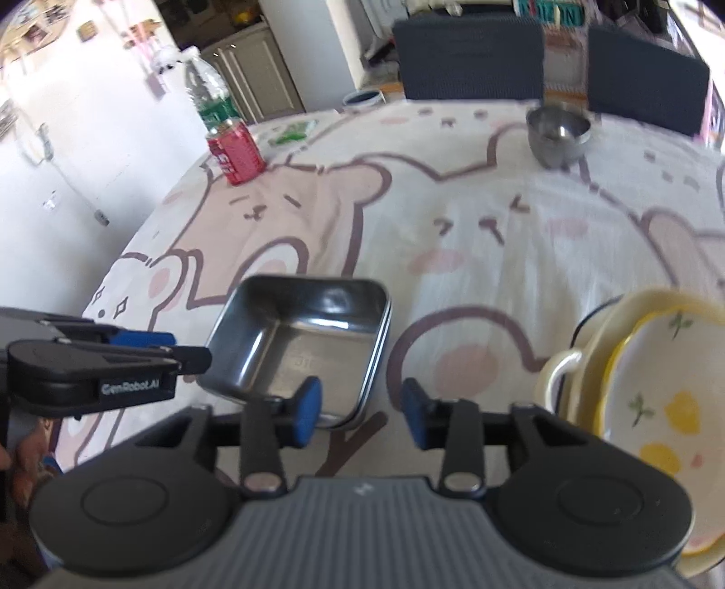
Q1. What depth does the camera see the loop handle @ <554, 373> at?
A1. 14.5 centimeters

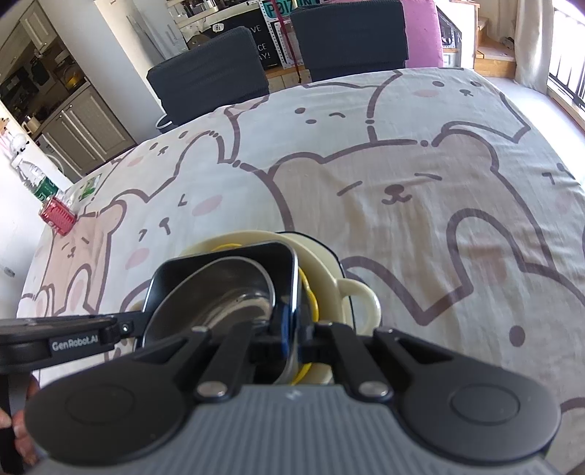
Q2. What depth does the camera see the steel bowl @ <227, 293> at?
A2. 18.7 centimeters

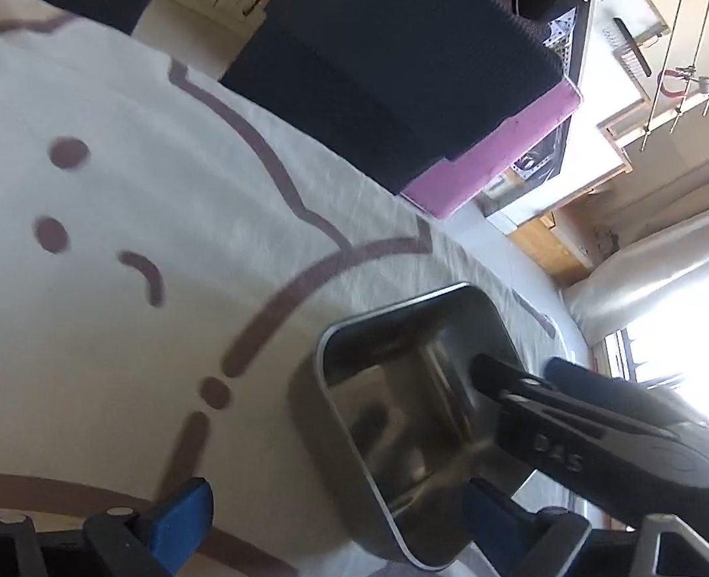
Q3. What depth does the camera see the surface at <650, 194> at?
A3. 238.7 centimeters

